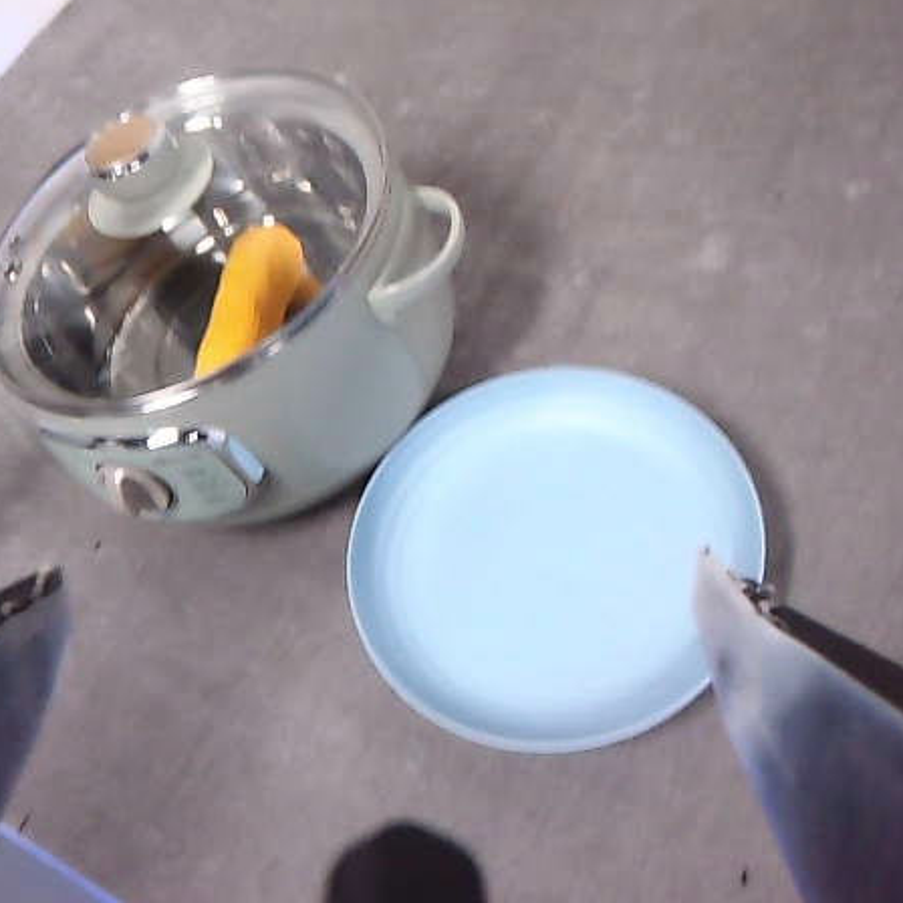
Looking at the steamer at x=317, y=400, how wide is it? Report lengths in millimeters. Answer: roughly 229 millimeters
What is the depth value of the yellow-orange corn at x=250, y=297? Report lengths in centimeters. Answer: It's roughly 50.9 centimeters from the lens.
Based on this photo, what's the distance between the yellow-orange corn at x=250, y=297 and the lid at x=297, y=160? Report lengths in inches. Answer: I get 3.6 inches.
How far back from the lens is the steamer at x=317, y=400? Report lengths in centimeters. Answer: Depth: 43.8 centimeters.
